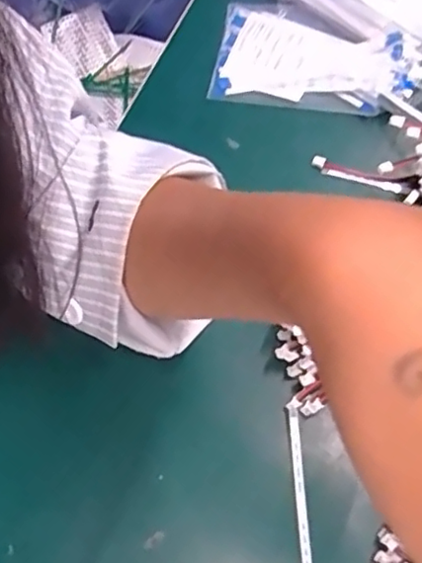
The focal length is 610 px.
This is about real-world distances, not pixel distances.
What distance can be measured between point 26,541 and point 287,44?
1.116 feet

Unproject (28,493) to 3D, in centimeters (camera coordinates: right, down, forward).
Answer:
(-9.5, 11.0, 30.8)

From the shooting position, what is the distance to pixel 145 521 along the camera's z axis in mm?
305

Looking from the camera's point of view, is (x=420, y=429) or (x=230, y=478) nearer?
(x=420, y=429)

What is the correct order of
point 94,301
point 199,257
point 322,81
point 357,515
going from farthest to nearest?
1. point 322,81
2. point 357,515
3. point 94,301
4. point 199,257

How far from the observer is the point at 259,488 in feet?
1.03

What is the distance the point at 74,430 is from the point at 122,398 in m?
0.03

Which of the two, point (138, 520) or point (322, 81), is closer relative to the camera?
point (138, 520)

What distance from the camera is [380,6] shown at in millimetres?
404

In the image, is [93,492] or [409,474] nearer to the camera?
[409,474]

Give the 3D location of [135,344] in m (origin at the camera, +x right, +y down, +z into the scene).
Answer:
(-0.039, 0.033, 0.312)

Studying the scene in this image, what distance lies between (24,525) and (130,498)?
0.06 meters

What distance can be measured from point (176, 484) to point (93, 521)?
0.150 feet

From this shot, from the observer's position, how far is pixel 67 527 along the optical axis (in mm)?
302

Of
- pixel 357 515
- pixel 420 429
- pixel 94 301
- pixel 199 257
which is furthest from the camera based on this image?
pixel 357 515

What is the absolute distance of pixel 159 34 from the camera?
83.4cm

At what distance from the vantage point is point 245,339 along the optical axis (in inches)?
13.63

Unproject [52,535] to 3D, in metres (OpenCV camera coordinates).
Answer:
(-0.080, 0.128, 0.299)

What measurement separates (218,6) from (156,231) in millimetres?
268

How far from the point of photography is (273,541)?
0.30m

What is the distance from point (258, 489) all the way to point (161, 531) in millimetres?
54

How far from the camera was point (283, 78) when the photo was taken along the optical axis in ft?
1.33

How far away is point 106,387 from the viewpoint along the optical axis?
1.069 feet
